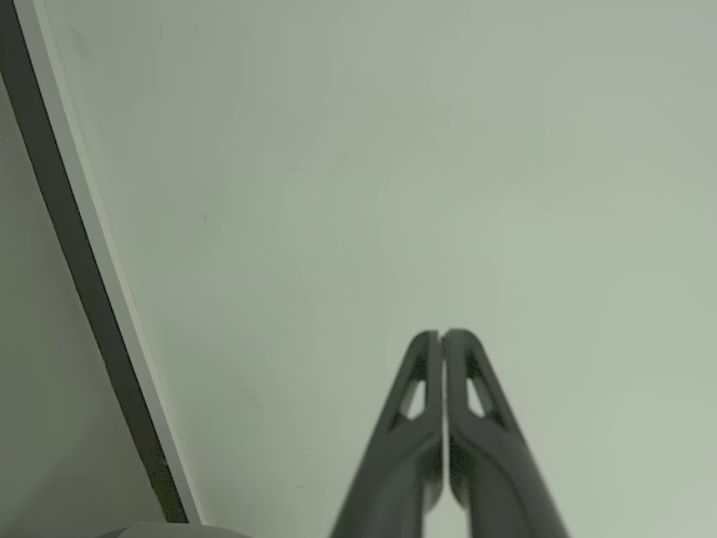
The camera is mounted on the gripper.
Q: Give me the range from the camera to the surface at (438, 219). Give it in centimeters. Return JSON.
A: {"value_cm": 66.4}
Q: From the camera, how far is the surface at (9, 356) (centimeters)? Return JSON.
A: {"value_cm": 67.3}
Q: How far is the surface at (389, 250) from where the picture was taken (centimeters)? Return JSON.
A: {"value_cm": 69.2}
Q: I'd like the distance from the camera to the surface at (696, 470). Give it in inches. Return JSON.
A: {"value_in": 30.4}
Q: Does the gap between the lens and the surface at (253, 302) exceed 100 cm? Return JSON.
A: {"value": false}
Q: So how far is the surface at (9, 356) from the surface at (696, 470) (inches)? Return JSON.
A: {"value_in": 38.1}
